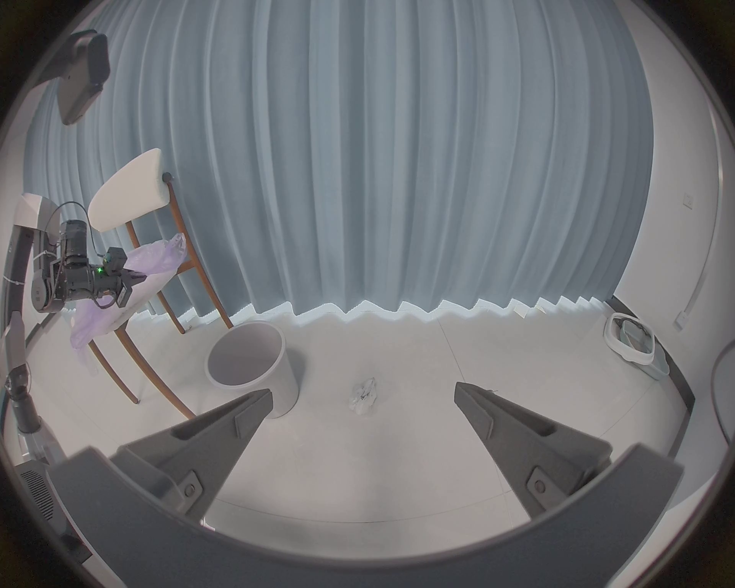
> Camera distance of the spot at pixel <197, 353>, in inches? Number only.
27.6
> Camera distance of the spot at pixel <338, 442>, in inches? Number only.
18.8
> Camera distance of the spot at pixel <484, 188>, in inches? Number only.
24.2
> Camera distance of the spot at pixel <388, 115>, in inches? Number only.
19.2
